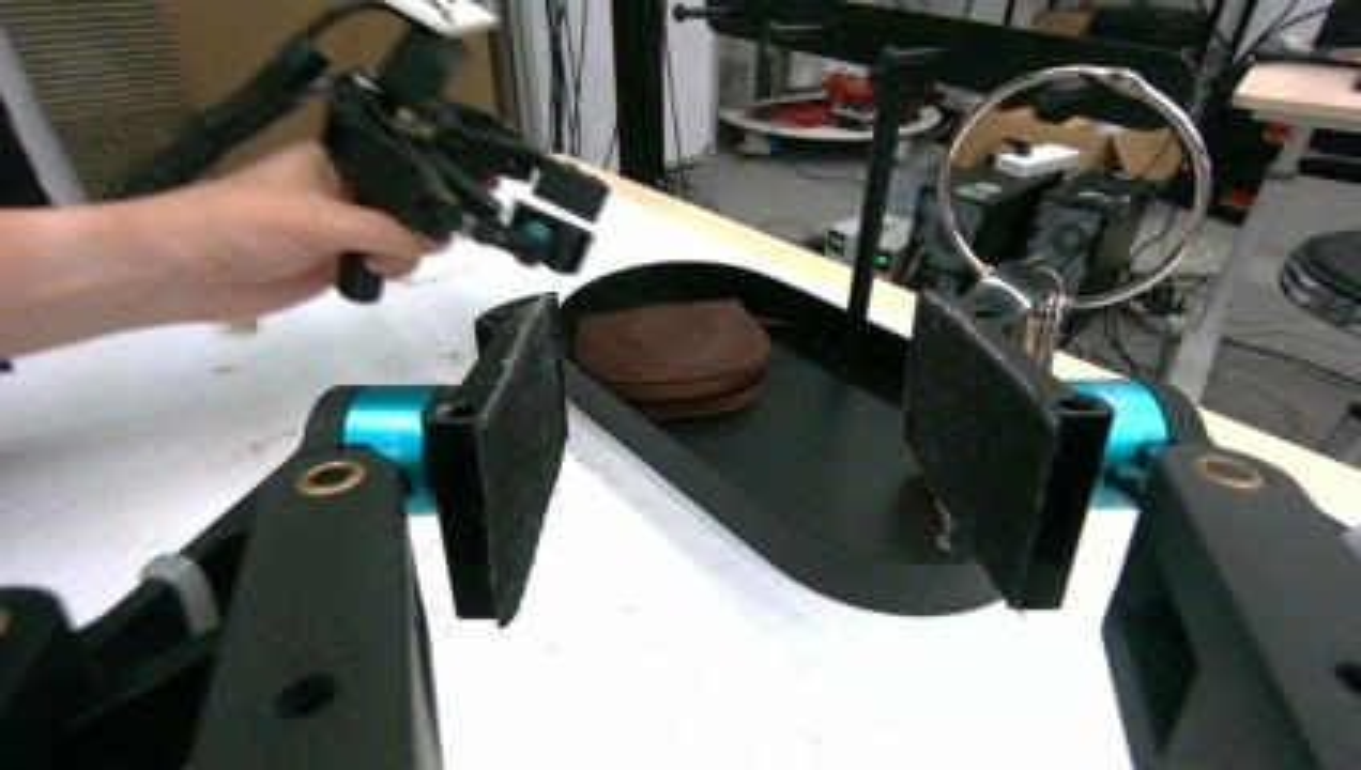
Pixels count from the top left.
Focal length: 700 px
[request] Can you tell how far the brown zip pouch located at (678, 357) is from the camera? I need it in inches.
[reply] 14.6
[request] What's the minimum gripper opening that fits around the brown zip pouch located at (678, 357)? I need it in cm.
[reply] 9.9
